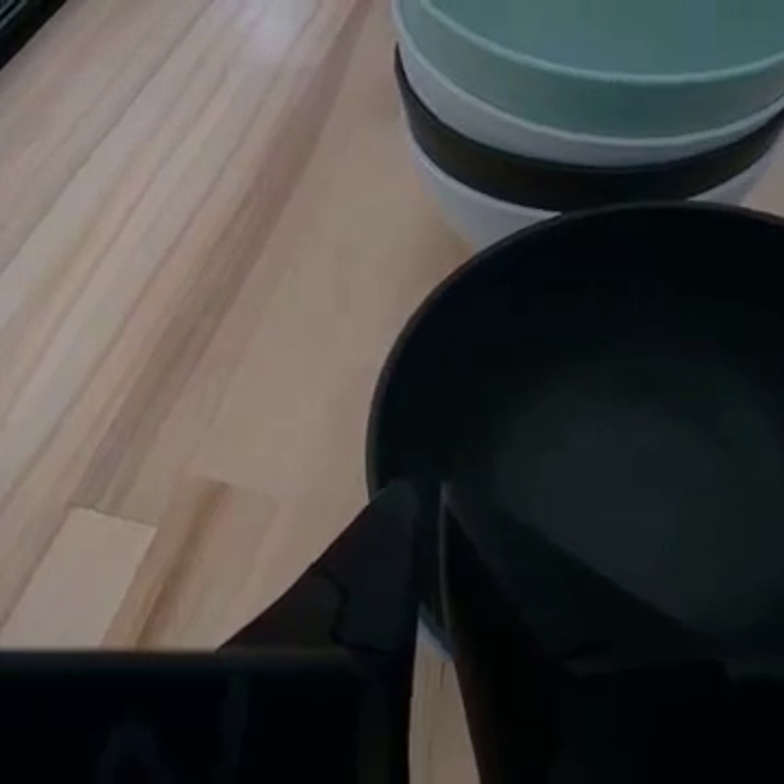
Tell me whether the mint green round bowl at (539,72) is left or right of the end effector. Right
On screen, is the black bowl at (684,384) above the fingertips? Yes
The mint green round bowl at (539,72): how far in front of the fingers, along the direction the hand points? 5.1 in
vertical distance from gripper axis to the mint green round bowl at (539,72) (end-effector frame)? Up: 3.0 in
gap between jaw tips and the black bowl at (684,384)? 6.3 in
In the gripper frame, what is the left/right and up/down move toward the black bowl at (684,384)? Right: 3.7 in; down: 0.8 in
